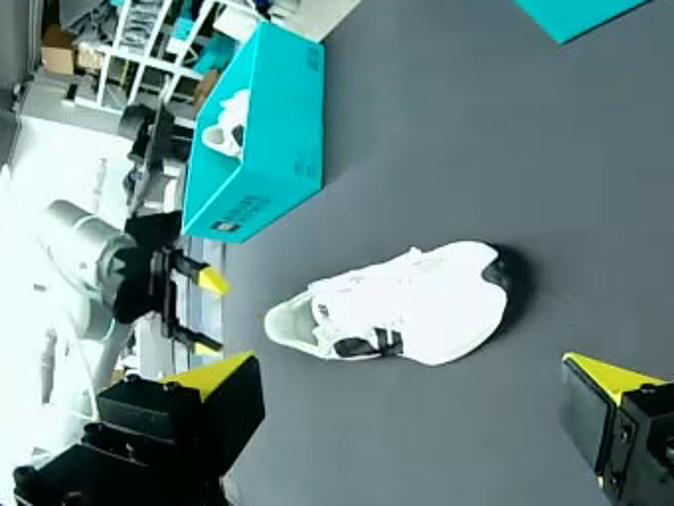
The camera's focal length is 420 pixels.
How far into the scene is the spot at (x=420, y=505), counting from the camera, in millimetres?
The spot at (x=420, y=505) sits about 415mm away.
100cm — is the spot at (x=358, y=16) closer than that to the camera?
yes
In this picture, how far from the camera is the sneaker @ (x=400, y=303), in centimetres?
The camera is 35.7cm from the sneaker @ (x=400, y=303).
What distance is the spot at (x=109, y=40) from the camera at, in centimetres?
About 320.4cm from the camera.
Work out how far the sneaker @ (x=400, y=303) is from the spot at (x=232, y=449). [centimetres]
That's roughly 27.6cm.
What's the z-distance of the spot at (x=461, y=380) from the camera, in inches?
It's roughly 15.3in from the lens.
